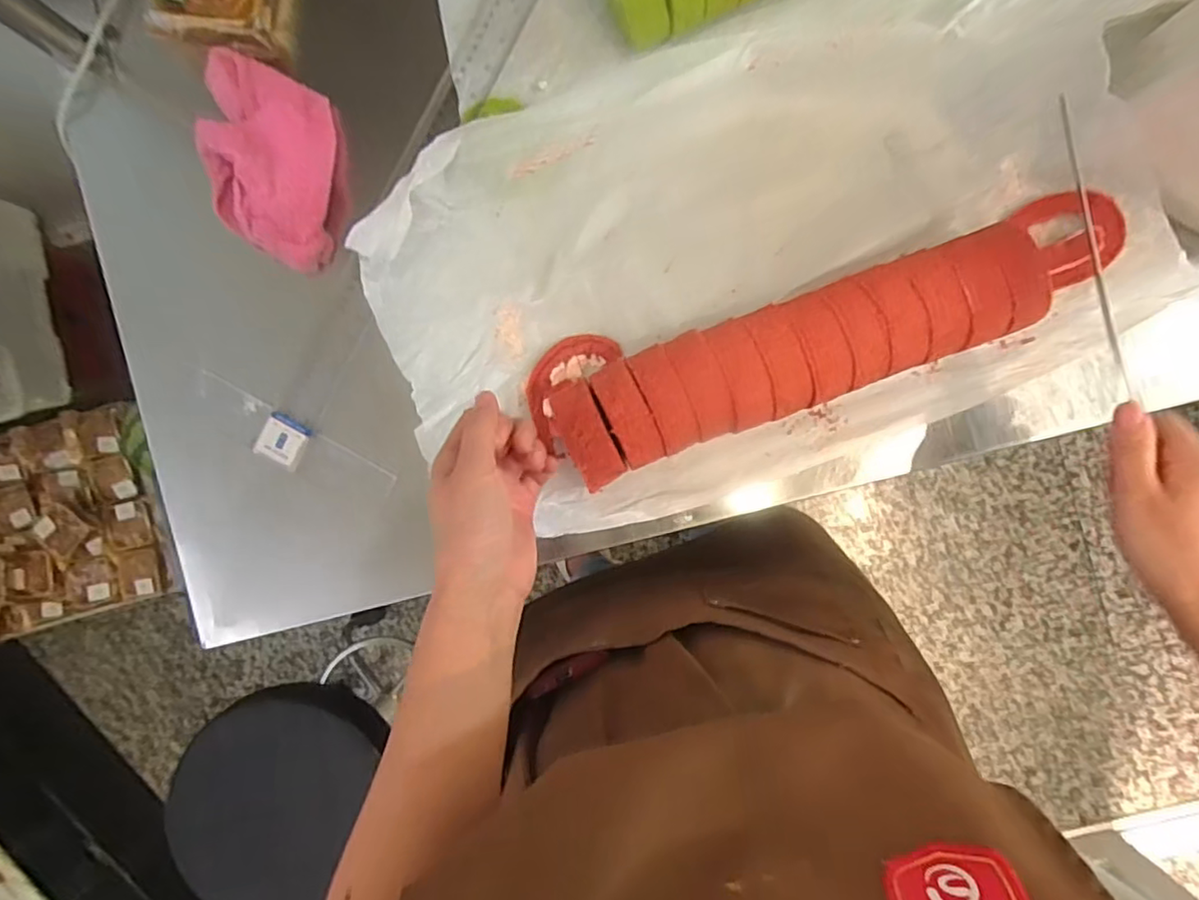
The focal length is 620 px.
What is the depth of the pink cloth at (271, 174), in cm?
50.1
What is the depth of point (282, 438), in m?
0.515
